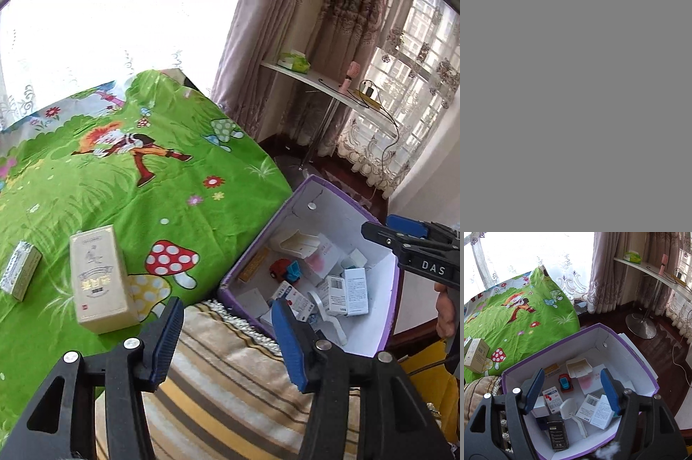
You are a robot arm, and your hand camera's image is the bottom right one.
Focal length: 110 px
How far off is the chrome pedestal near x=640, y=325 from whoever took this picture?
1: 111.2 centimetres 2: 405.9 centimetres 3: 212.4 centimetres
1

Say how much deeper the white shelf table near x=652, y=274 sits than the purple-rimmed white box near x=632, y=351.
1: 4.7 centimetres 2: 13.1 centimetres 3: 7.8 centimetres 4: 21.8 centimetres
4

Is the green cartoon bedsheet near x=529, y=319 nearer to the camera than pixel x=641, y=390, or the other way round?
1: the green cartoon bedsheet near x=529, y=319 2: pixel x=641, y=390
2

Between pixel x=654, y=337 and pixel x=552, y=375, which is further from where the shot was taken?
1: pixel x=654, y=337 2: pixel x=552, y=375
1

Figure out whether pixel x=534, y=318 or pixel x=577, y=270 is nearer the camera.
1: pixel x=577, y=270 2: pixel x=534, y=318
2

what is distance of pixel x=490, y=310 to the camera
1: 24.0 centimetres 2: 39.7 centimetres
2

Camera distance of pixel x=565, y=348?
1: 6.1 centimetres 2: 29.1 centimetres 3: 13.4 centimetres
2

